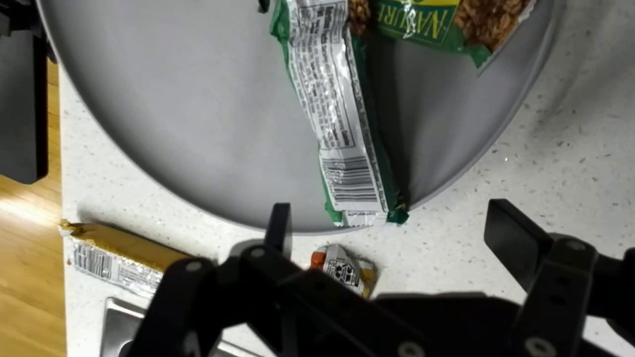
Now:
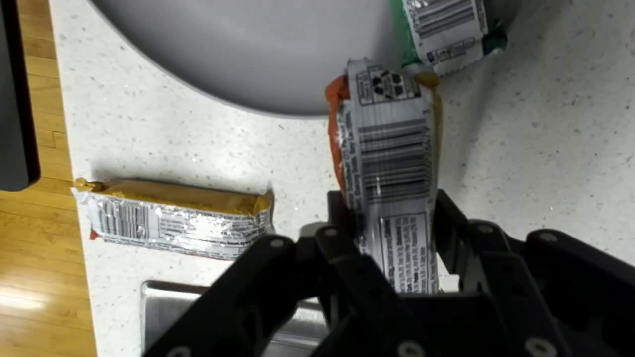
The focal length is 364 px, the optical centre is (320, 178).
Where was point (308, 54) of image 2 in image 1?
[256, 175]
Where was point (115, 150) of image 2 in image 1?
[97, 200]
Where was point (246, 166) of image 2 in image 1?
[199, 238]
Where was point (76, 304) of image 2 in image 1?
hidden
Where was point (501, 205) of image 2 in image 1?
hidden
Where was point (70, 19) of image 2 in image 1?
[74, 102]
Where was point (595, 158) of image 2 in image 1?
hidden
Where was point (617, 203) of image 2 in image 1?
hidden
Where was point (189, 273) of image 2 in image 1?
[145, 301]
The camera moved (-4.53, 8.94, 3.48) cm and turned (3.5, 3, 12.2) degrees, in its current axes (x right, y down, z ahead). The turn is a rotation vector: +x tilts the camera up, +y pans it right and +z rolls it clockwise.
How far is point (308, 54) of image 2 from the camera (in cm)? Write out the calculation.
Same point in image 1: (256, 175)
Lens distortion: small
With the camera's turn undone = (256, 175) rotated by (-3.5, -3, -12.2) degrees = (239, 213)
Parallax in y = 213 − 54 = 159 px
Pixels from centre = 213 − 178 = 35 px
Depth = (focal length × move down − pixels from centre × move ahead) / parallax = (364 × 8.94 − 35 × 3.48) / 159 = (3254.16 − 121.8) / 159 = 3132.36 / 159 = 19.7 cm
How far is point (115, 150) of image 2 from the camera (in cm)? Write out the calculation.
Same point in image 1: (97, 200)
Lens distortion: small
With the camera's turn undone = (97, 200) rotated by (-3.5, -3, -12.2) degrees = (80, 274)
Parallax in y = 274 − 150 = 124 px
Pixels from centre = 274 − 178 = 96 px
Depth = (focal length × move down − pixels from centre × move ahead) / parallax = (364 × 8.94 − 96 × 3.48) / 124 = (3254.16 − 334.08) / 124 = 2920.08 / 124 = 23.5 cm
